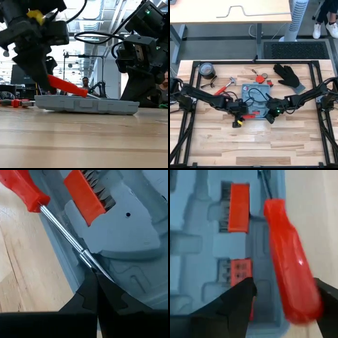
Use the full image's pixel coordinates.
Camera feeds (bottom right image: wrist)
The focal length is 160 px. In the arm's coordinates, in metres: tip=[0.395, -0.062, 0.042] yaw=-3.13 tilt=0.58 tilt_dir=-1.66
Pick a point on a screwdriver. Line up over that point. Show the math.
Screwdriver: at (291, 274)
Where the gripper would land: (283, 285)
Error right in the picture ≈ 0.001 m
Error up in the picture ≈ 0.004 m
Picture right, in the arm's axes = (cos(yaw), sin(yaw)) = (cos(-3.13), sin(-3.13)) = (-1.000, -0.012)
Picture up, in the arm's axes = (-sin(yaw), cos(yaw)) = (0.012, -1.000)
Move = error right · picture right + error up · picture up = 0.001 · (-1.000, -0.012) + 0.004 · (0.012, -1.000) = (-0.001, -0.004) m
Target = tip + move = (0.395, -0.062) + (-0.001, -0.004) = (0.394, -0.066) m
Distance to move = √((-0.001)² + (-0.004)²) = 0.004 m
Lined up before the move (within 0.02 m)? 0.004 < 0.02, so yes
